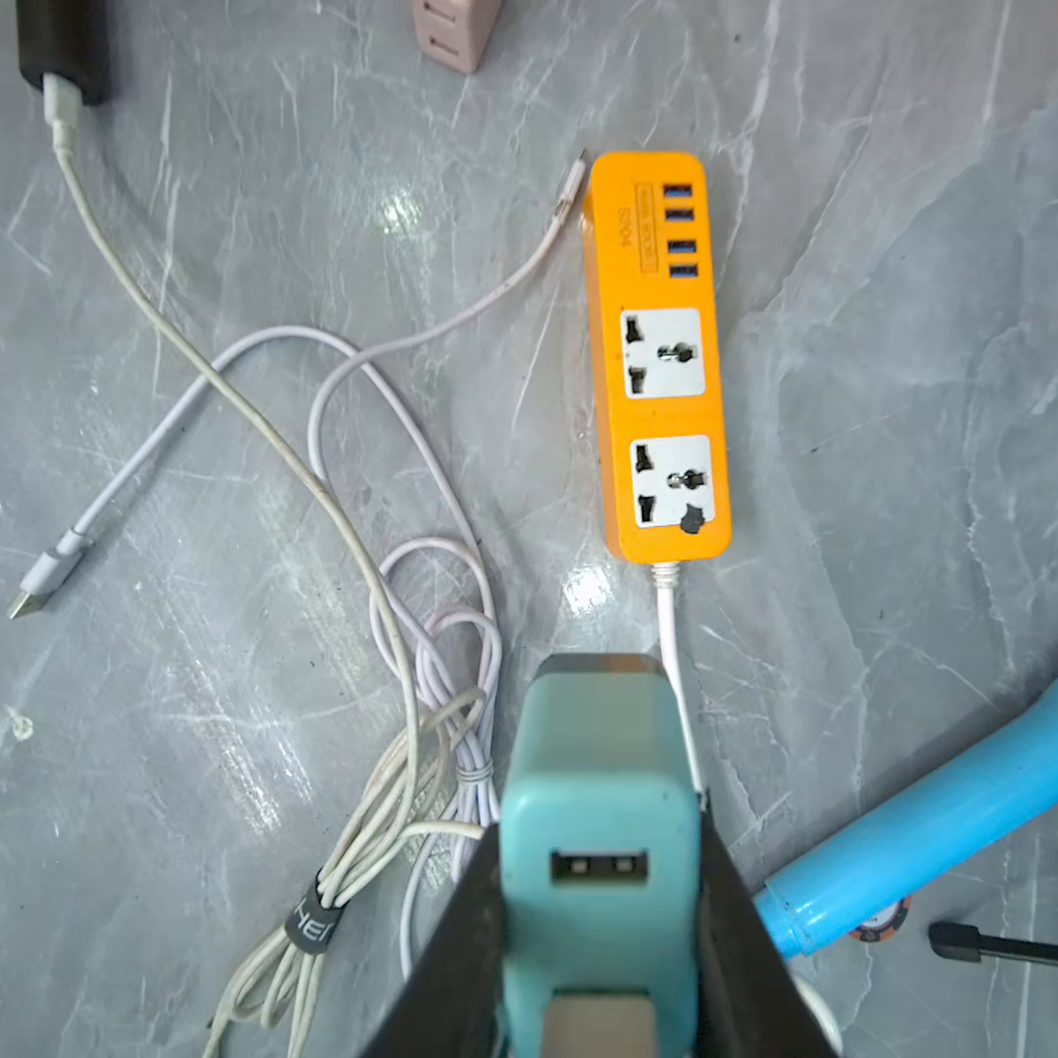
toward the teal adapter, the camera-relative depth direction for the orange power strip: closer
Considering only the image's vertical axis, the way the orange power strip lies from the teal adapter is up.
